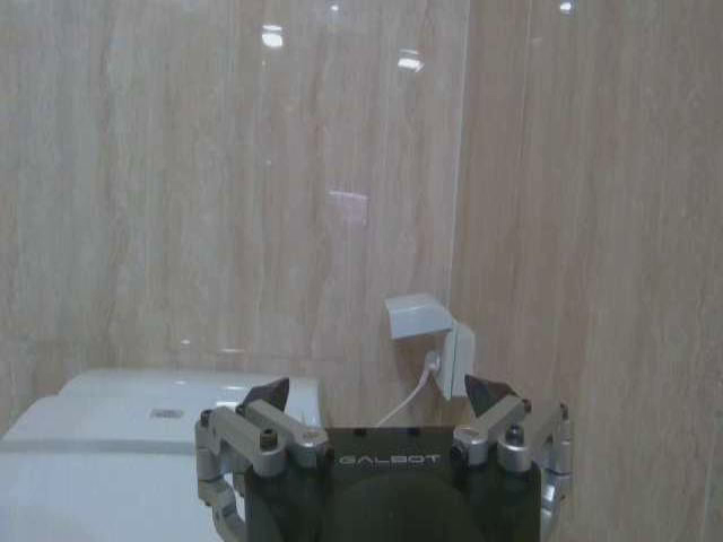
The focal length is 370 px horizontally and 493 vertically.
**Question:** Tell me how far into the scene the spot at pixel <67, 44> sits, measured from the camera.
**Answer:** 0.710 meters.

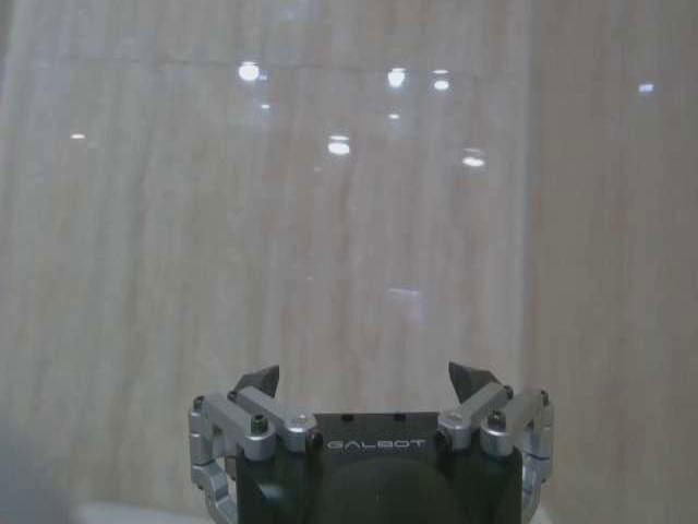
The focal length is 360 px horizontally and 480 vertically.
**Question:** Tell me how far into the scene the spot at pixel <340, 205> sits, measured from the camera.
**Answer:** 0.643 meters.

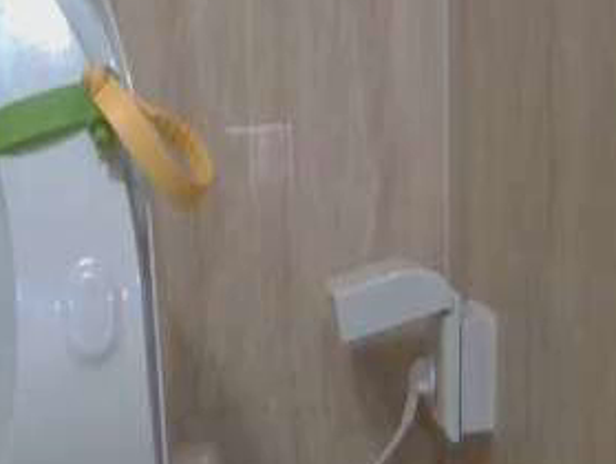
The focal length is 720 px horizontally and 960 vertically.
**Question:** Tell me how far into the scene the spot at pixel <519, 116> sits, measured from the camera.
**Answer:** 0.683 meters.

